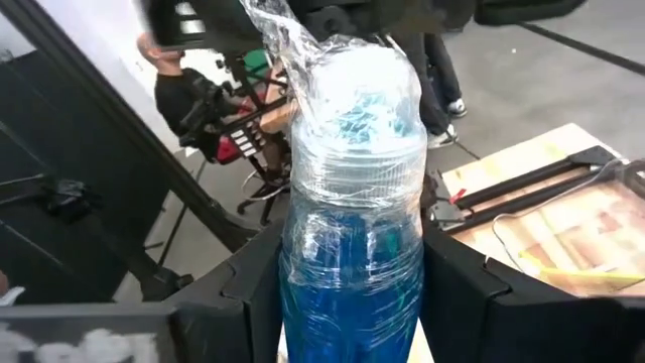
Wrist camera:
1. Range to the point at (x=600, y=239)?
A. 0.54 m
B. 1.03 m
A
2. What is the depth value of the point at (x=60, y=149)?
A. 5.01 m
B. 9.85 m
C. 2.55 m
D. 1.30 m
C
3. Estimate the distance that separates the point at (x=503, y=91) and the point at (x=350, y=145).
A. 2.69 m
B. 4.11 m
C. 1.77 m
A
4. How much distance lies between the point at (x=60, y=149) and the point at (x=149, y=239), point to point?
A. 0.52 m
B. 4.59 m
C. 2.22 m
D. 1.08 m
D
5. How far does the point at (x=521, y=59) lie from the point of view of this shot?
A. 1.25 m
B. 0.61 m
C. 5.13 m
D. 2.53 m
D
